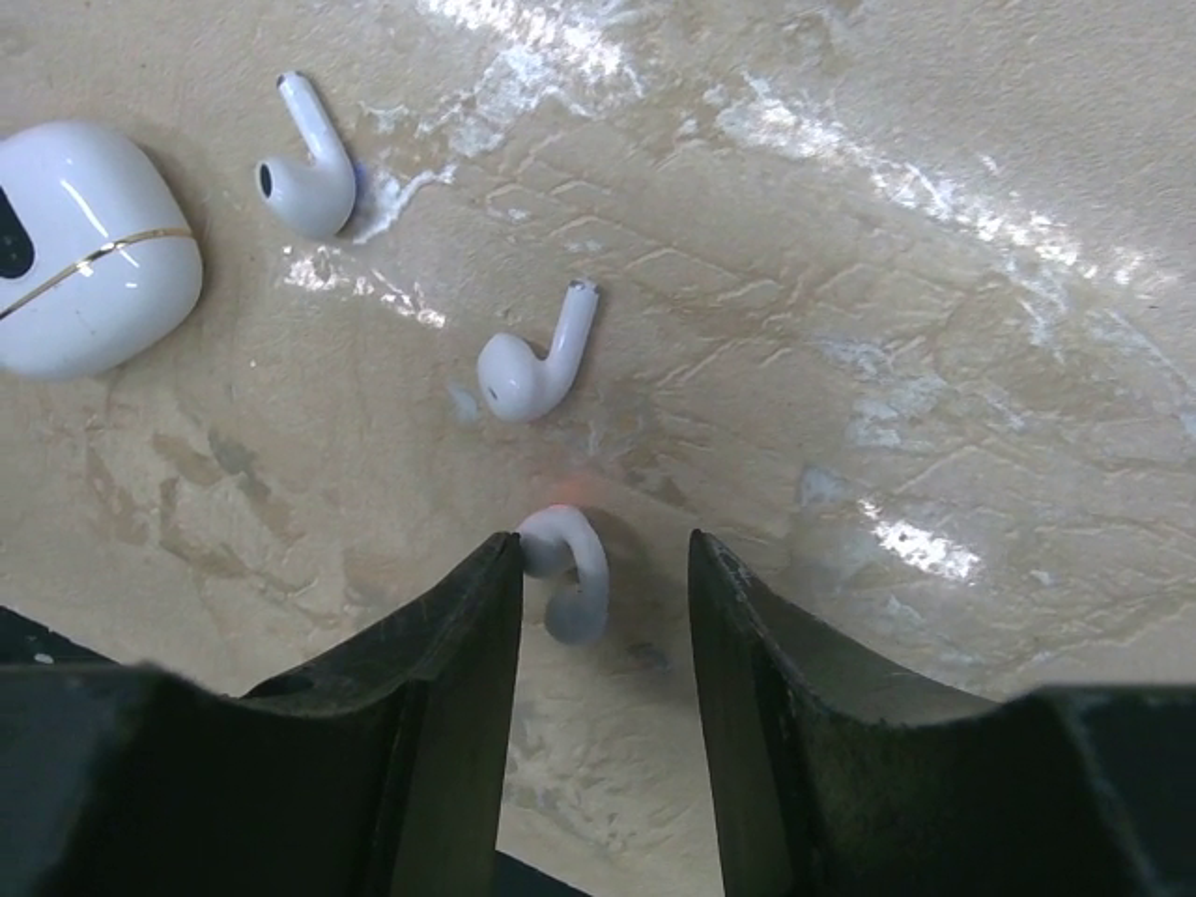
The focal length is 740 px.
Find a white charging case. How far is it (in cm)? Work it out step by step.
Position in the image: (101, 270)
Endpoints: (100, 126), (100, 370)
Apparent span = 370 - 126 = 244 px
Real span ≈ 4.9 cm
Depth = focal length · real span / apparent span = 740 · 4.9 / 244 = 14.9 cm
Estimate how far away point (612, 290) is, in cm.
14.5
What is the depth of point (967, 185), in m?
0.128
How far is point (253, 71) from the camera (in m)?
0.148
